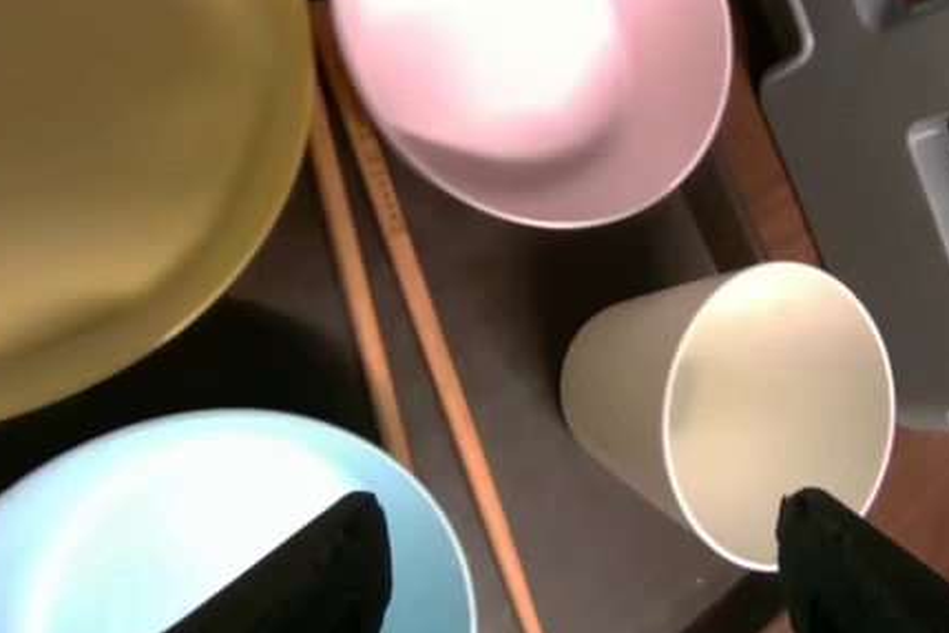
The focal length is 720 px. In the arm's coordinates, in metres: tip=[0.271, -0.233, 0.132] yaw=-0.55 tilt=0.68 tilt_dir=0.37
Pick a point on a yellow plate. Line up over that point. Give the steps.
Yellow plate: at (89, 52)
Spot straight below the gripper: (378, 411)
Error right in the picture ≈ -0.078 m
Error up in the picture ≈ 0.097 m
Picture right, in the arm's axes = (cos(yaw), sin(yaw)) = (cos(-0.55), sin(-0.55)) = (0.853, -0.523)
Picture up, in the arm's axes = (-sin(yaw), cos(yaw)) = (0.523, 0.853)
Move = error right * picture right + error up * picture up = -0.078 * (0.853, -0.523) + 0.097 * (0.523, 0.853) = (-0.016, 0.124) m
New position = tip + move = (0.271, -0.233) + (-0.016, 0.124) = (0.255, -0.109) m
Length of the move = sqrt((-0.016)^2 + 0.124^2) = 0.125 m
Lined up already (within 0.02 m)? 0.125 >= 0.02, so no
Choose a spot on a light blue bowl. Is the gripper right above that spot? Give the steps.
Light blue bowl: at (147, 516)
Spot straight below the gripper: (378, 411)
Error right in the picture ≈ -0.059 m
Error up in the picture ≈ -0.026 m
Picture right, in the arm's axes = (cos(yaw), sin(yaw)) = (cos(-0.55), sin(-0.55)) = (0.853, -0.523)
Picture up, in the arm's axes = (-sin(yaw), cos(yaw)) = (0.523, 0.853)
Move = error right * picture right + error up * picture up = -0.059 * (0.853, -0.523) + (-0.026) * (0.523, 0.853) = (-0.064, 0.009) m
New position = tip + move = (0.271, -0.233) + (-0.064, 0.009) = (0.207, -0.224) m
Length of the move = sqrt((-0.064)^2 + 0.009^2) = 0.065 m
Lined up (within 0.02 m)? 0.065 >= 0.02, so no
